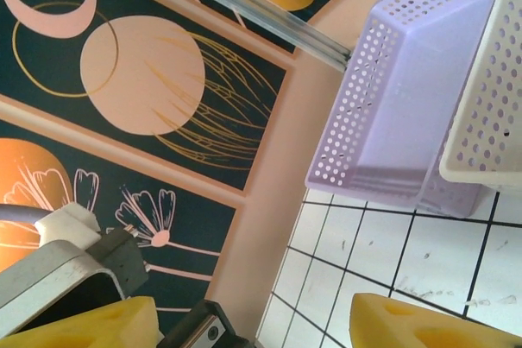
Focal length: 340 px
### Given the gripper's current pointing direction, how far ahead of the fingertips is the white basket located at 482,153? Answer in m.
The white basket located at 482,153 is 0.248 m ahead.

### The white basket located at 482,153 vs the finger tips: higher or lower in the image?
In the image, the white basket located at 482,153 appears higher than the finger tips.

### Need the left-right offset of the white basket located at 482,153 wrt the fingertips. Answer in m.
Approximately 0.233 m right.

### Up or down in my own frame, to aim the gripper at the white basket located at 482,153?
Move down.

